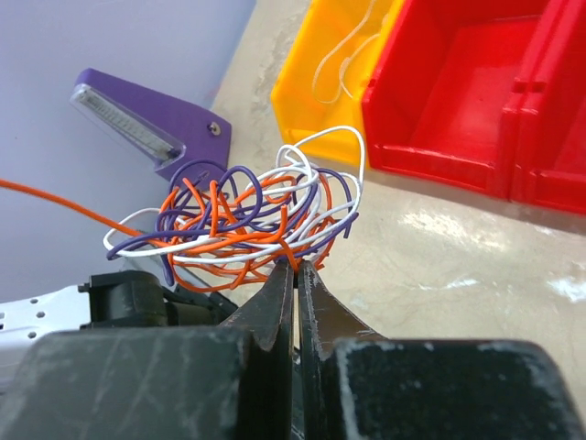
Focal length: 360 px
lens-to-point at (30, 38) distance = 0.477 meters
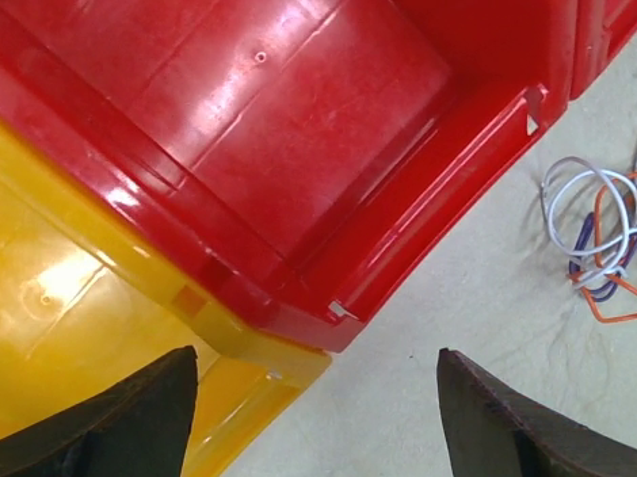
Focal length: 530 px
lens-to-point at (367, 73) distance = 0.204 meters
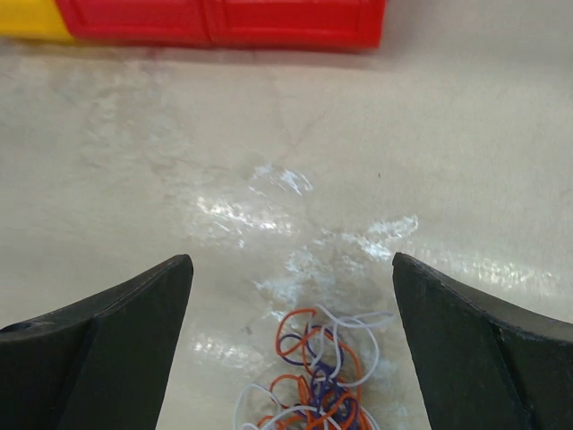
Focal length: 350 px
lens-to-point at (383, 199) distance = 0.236 meters
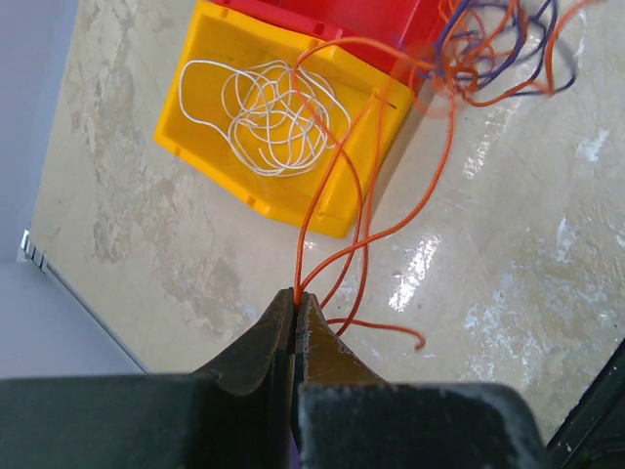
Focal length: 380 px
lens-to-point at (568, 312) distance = 0.245 meters
